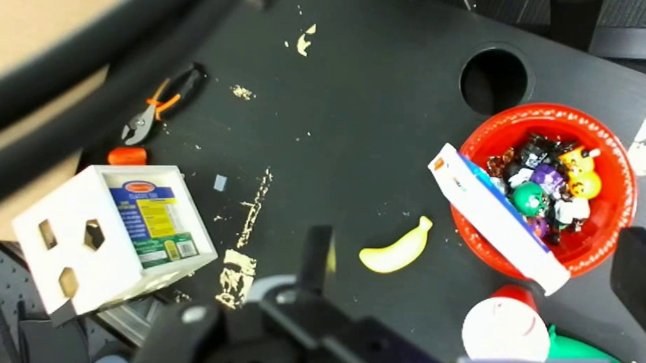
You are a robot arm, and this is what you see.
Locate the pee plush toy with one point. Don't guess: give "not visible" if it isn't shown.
not visible
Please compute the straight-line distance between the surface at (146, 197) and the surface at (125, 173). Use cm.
about 3.8 cm
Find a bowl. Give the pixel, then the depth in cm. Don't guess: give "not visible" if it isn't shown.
(606, 215), 48.0 cm
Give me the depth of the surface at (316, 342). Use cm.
about 9.5 cm
